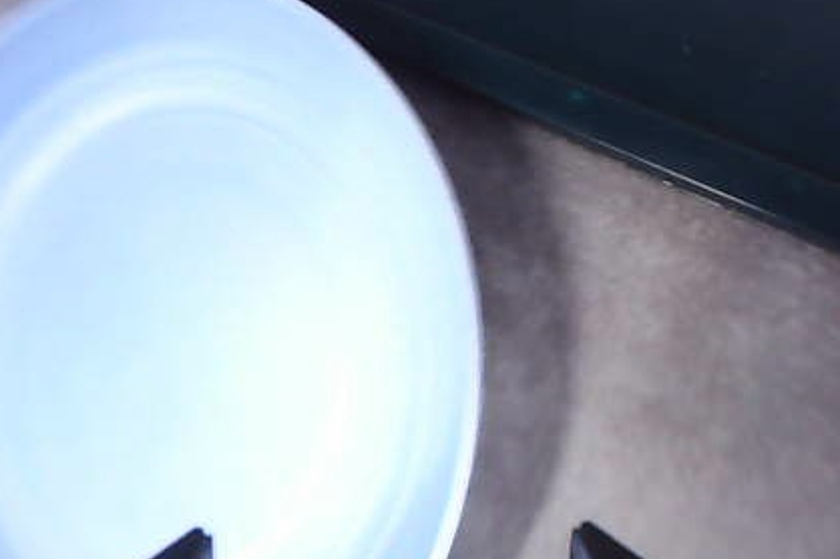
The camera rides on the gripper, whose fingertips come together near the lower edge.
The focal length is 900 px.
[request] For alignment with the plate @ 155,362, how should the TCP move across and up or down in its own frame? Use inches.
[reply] 2.5 in left, 0.9 in down
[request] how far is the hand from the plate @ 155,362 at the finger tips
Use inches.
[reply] Around 5.6 in
